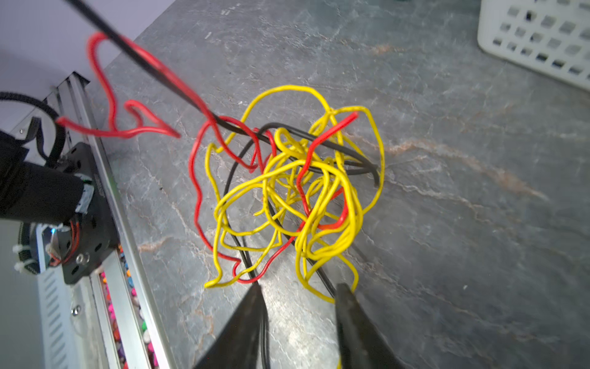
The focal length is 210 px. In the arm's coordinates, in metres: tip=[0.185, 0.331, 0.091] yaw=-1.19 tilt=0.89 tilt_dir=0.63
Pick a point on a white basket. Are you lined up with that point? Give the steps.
White basket: pixel (533, 32)
Going straight down, the gripper lands at: (326, 282)
Offset right in the picture ≈ 0.162 m
Offset up in the picture ≈ 0.153 m
Picture right, in the arm's axes = (cos(yaw), sin(yaw)) = (cos(-1.19), sin(-1.19)) = (0.372, -0.928)
Picture up, in the arm's axes = (-sin(yaw), cos(yaw)) = (0.928, 0.372)
Move = offset right × picture right + offset up × picture up = 0.162 × (0.372, -0.928) + 0.153 × (0.928, 0.372) = (0.202, -0.093) m
Target = tip + move = (0.185, 0.331) + (0.202, -0.093) = (0.387, 0.238) m
Length of the move = √(0.202² + (-0.093)²) = 0.222 m
Lined up (within 0.02 m)? 0.222 ≥ 0.02, so no
